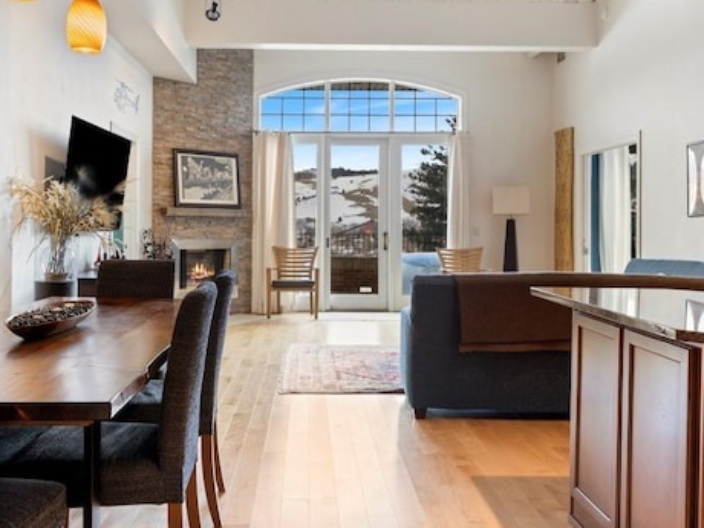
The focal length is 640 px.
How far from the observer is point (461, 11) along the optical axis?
6.82 m

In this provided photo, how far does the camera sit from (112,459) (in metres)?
1.73

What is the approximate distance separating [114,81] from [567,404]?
4.79 meters

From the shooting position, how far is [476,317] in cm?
368

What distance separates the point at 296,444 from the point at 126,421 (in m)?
1.21

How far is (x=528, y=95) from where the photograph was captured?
858 centimetres

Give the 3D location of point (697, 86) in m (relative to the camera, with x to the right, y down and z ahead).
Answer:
(2.84, -1.47, 5.38)

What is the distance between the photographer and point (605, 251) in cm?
734

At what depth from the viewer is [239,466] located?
303cm

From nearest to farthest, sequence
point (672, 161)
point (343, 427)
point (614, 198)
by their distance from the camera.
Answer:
point (343, 427) → point (672, 161) → point (614, 198)

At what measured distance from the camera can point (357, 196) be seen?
8491 mm

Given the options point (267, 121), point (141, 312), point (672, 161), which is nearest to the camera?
point (141, 312)

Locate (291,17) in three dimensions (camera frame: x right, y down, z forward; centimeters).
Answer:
(-64, -259, 655)

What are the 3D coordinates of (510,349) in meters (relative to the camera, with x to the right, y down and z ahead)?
(0.90, 0.48, 3.72)

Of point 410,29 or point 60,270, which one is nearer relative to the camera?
point 60,270

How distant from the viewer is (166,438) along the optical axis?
1744 millimetres

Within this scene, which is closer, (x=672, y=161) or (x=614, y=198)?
(x=672, y=161)

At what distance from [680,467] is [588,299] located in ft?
1.98

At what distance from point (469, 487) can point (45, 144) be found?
345 cm

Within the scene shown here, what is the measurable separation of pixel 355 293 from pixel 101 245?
382 cm

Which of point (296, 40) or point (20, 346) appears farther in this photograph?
point (296, 40)

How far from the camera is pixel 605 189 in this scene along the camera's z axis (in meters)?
7.30

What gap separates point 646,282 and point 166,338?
263cm
